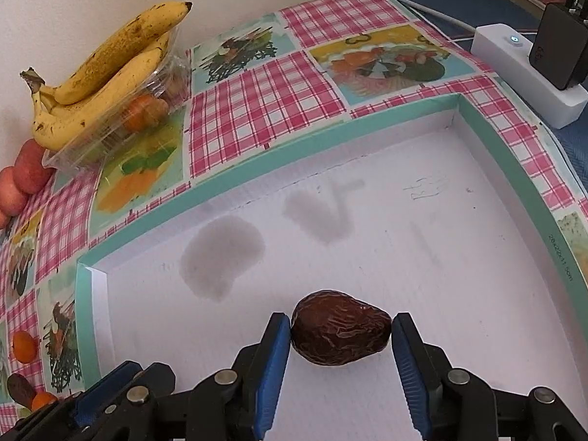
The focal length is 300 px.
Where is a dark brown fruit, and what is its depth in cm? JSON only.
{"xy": [335, 328], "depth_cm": 11.8}
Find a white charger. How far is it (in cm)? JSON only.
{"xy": [497, 45], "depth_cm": 18.9}
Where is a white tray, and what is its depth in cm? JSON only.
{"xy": [405, 216], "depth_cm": 16.7}
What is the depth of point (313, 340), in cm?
11.8
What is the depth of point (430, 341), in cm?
14.2
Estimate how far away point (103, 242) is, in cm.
16.2
